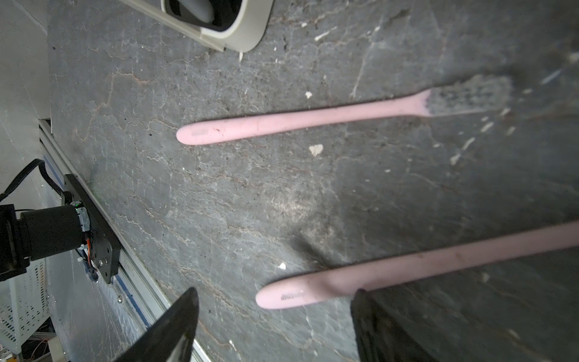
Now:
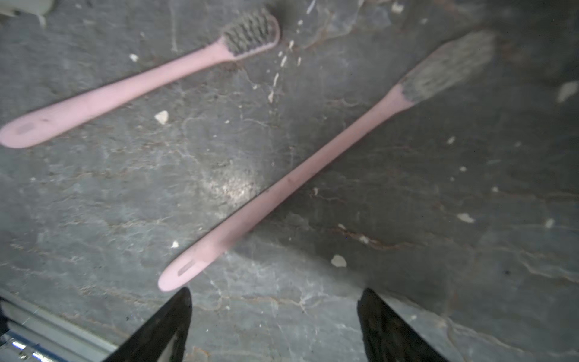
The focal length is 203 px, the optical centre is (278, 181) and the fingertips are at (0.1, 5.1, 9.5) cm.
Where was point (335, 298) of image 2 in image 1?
out of view
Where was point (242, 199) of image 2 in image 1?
[377, 251]
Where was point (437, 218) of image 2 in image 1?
out of view
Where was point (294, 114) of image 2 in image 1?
[482, 185]
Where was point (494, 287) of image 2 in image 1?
out of view
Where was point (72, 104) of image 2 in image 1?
[245, 122]
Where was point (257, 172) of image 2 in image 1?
[406, 230]
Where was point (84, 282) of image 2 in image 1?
[187, 263]
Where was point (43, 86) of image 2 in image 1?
[221, 103]
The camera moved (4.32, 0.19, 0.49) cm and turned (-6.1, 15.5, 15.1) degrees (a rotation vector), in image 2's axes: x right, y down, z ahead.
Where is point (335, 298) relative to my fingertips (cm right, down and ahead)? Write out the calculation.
In image 1: out of view, so can't triangulate
Estimated depth ≈ 11.0 cm
Right of the camera ≈ 3.1 cm
Down from the camera ≈ 5.9 cm
From the fingertips = (right, down, depth) - fingertips = (3.1, 5.9, 11.0) - (0.1, 5.1, 9.5) = (3.0, 0.8, 1.5) cm
Between the fingers? maybe
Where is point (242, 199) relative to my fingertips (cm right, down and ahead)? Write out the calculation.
In image 1: (377, 251)
Lens distortion: small
Without the rotation = (377, 251) rotated by (6.1, -15.5, -15.1) degrees = (325, 204)
Parallax in x = 325 - 242 = 83 px
Pixels from centre = 325 - 278 = 47 px
Depth = (focal length * move right - pixels from centre * move ahead) / parallax = (203 * 4.32 - 47 * 0.49) / 83 = (876.96 - 23.03) / 83 = 853.93 / 83 = 10.3 cm
Right of the camera = (x - centre x) * depth / focal length = (242 - 278) * 10.3 / 203 = -1.8 cm
Down from the camera = (y - centre y) * depth / focal length = (199 - 181) * 10.3 / 203 = 0.9 cm
From the fingertips = (right, down, depth) - fingertips = (-1.8, 0.9, 10.3) - (0.1, 5.1, 9.5) = (-1.9, -4.2, 0.8) cm
Between the fingers? no
